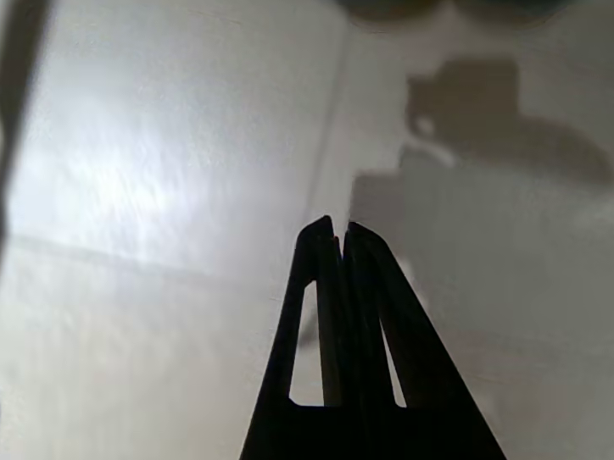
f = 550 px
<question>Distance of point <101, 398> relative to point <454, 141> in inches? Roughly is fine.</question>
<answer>12in.</answer>
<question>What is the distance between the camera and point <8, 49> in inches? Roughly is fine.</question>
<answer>13in.</answer>
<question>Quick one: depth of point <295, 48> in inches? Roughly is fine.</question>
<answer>13in.</answer>
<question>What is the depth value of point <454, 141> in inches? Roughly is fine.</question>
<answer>14in.</answer>
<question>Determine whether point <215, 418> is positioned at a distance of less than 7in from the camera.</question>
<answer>Nope.</answer>
